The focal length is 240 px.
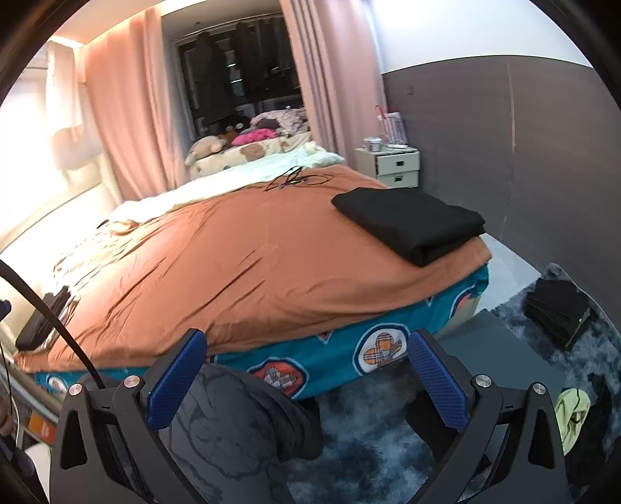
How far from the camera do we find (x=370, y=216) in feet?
1.721

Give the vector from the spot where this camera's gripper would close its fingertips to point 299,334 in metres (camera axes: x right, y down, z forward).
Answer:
(-0.018, 0.094, 0.294)

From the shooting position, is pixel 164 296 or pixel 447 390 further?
pixel 164 296

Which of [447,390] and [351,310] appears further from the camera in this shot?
[351,310]

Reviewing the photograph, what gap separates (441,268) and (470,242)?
4.56 inches

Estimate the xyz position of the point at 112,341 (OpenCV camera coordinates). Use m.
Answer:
(-0.404, 0.165, 0.359)

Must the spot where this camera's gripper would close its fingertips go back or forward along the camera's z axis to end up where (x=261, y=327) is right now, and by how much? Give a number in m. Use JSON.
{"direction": "forward", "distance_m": 0.269}

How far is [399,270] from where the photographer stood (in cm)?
43.5

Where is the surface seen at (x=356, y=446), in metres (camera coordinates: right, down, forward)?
(0.115, 0.445, 0.455)

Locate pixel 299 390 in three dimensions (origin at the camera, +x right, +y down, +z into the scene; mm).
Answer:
(-22, 288, 494)

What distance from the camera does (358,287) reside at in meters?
0.420

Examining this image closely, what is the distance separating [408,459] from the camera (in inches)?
15.49

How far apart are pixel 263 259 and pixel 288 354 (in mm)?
206

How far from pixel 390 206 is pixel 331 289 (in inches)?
10.65

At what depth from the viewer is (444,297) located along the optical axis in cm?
48.1

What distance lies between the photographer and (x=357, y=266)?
457mm

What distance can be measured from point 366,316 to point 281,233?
0.303 meters

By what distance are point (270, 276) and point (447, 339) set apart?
18.85 inches

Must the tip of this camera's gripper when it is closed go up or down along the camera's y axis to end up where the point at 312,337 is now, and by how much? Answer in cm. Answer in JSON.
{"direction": "down", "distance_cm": 10.7}

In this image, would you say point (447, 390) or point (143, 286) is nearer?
point (447, 390)

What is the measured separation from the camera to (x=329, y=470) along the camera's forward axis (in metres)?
0.411

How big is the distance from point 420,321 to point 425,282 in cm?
10.9

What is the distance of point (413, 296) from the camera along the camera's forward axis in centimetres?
43.8

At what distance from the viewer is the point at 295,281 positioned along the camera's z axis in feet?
1.462

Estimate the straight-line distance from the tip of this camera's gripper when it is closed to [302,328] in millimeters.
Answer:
301
